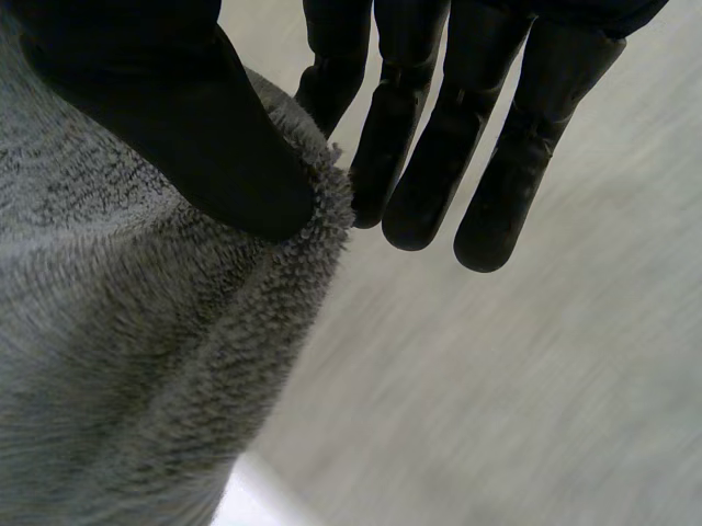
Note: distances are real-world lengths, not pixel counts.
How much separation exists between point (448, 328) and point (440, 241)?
110 mm

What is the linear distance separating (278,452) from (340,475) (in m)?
0.089

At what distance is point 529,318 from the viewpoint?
20.15 inches

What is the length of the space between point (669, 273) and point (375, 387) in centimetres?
36.2

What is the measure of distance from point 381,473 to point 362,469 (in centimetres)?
2.4

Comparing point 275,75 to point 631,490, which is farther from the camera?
point 275,75

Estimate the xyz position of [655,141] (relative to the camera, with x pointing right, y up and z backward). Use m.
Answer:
(0.360, 0.137, -0.500)

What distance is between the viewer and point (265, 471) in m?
0.572

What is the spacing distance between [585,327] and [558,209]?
0.142 metres

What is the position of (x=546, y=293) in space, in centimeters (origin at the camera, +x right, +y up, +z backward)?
(23.7, -4.0, -51.1)

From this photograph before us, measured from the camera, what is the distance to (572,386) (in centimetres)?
48.8

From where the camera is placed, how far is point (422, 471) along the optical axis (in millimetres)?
518

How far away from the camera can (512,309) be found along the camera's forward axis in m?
0.518

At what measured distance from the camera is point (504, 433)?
0.500m

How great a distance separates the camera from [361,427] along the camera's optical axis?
0.546 metres

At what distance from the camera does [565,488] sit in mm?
475

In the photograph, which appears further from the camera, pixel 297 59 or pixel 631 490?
pixel 297 59

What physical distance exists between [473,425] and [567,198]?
0.967ft

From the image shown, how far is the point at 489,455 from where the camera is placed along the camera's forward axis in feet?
1.644

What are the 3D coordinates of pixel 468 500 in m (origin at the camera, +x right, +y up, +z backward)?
(0.142, -0.281, -0.499)
